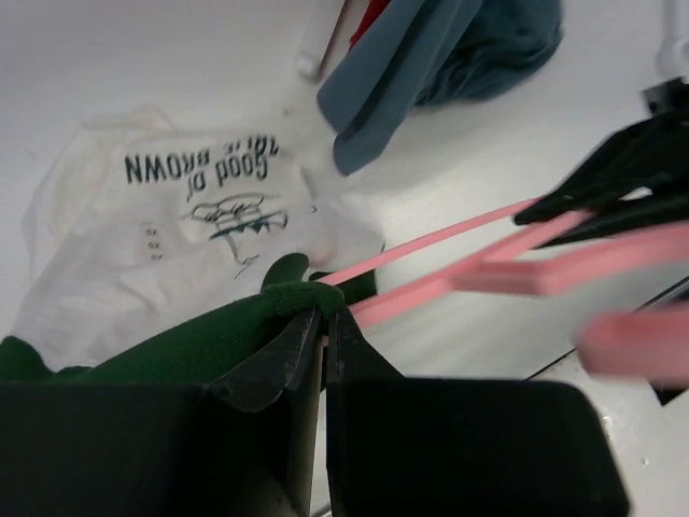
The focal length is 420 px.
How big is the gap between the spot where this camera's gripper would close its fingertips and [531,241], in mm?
94

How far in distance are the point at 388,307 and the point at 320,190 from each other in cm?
38.9

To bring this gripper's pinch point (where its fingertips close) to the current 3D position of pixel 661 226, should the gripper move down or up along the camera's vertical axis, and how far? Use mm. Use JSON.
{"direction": "up", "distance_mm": 33}

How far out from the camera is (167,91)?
51.4 centimetres

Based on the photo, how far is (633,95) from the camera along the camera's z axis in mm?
630

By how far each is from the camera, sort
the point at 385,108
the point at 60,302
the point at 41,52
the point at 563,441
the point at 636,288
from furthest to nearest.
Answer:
the point at 636,288
the point at 41,52
the point at 60,302
the point at 385,108
the point at 563,441

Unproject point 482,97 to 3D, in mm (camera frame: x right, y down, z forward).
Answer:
(195, -228, 569)

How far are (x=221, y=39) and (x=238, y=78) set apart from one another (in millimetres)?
57

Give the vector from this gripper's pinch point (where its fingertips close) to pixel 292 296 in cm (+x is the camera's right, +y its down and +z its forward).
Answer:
(-1.1, -0.6, 0.0)

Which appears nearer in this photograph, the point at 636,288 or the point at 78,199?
the point at 78,199

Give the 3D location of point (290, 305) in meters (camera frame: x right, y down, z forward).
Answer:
(-0.018, 0.014, 0.149)

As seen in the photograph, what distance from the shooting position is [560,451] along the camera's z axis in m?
0.031

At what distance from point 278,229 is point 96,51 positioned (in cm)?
31.7

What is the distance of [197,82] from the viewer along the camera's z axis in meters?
0.522

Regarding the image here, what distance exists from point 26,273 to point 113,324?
11.8 cm

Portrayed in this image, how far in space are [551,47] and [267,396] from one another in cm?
67.7

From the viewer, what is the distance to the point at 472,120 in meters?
0.580

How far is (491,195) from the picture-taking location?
1.873 feet

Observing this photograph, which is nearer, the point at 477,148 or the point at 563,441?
the point at 563,441

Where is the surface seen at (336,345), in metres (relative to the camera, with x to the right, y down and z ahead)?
(-0.001, 0.019, 0.101)

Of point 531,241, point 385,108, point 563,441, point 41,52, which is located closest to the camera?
point 563,441

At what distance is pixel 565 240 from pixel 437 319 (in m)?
0.354

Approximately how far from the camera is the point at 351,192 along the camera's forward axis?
537mm

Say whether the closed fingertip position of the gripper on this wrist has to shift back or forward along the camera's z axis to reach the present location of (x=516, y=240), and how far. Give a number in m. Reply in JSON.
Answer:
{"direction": "forward", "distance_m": 0.025}

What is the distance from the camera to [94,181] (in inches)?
19.03

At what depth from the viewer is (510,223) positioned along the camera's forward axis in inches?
22.39

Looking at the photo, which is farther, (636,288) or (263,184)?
(636,288)
